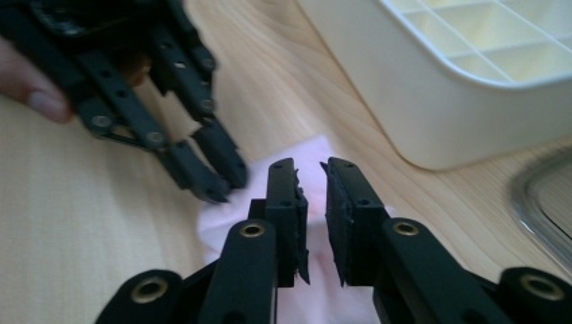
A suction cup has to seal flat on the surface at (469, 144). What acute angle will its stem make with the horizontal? 1°
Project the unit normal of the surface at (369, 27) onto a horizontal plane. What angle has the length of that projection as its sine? 82°
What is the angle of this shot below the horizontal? 54°
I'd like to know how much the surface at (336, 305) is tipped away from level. 3°
